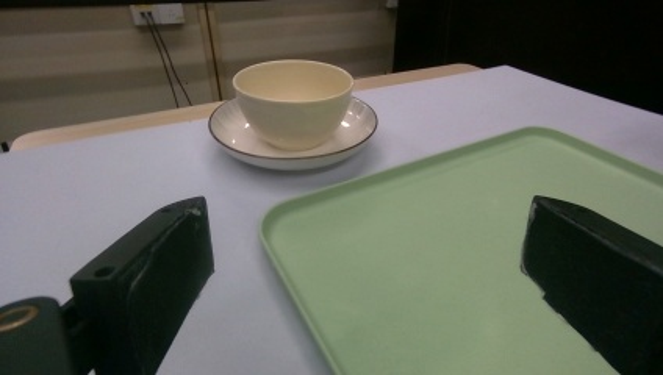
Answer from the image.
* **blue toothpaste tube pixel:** no blue toothpaste tube visible
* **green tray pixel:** (437, 258)
